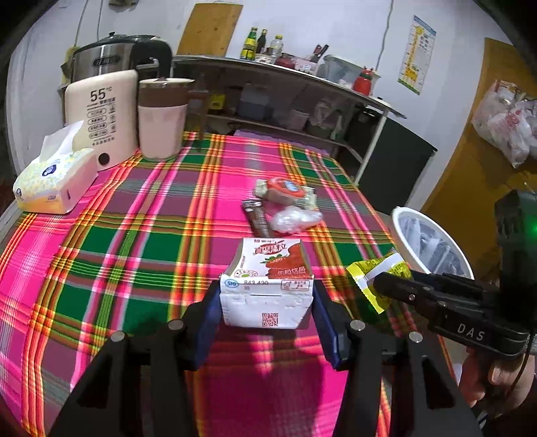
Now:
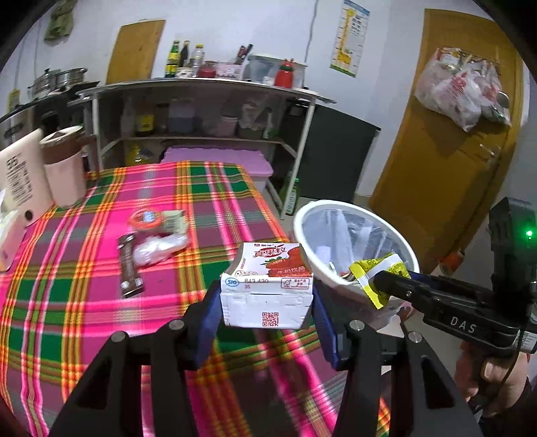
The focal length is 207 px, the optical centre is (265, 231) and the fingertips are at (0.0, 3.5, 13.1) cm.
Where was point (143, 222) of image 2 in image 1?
[288, 189]
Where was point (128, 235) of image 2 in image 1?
[254, 200]
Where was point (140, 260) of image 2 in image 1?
[280, 228]
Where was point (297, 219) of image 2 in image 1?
[394, 219]
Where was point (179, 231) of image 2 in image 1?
[308, 207]
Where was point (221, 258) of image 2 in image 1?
[349, 240]
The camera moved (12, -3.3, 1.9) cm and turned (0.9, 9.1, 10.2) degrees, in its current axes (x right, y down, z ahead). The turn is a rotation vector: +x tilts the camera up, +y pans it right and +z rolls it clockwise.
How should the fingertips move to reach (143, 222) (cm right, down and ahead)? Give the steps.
Same point in image 1: (288, 189)
Lens distortion: too large to triangulate
Estimated depth ≈ 20.7 cm
Right of the camera ≈ -13.9 cm
Down from the camera ≈ -1.0 cm
From the fingertips = (right, down, depth) − fingertips = (-13.9, -1.0, 20.7) − (0.0, 3.5, 13.1) = (-13.9, -4.5, 7.6) cm
If I closed now, would that point be between the fingertips? no
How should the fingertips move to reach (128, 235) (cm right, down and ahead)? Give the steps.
Same point in image 1: (254, 200)
Lens distortion: too large to triangulate
Estimated depth ≈ 22.6 cm
Right of the camera ≈ -17.7 cm
Down from the camera ≈ 0.5 cm
From the fingertips = (right, down, depth) − fingertips = (-17.7, 0.5, 22.6) − (0.0, 3.5, 13.1) = (-17.7, -3.0, 9.5) cm
If I closed now, would that point be between the fingertips? no
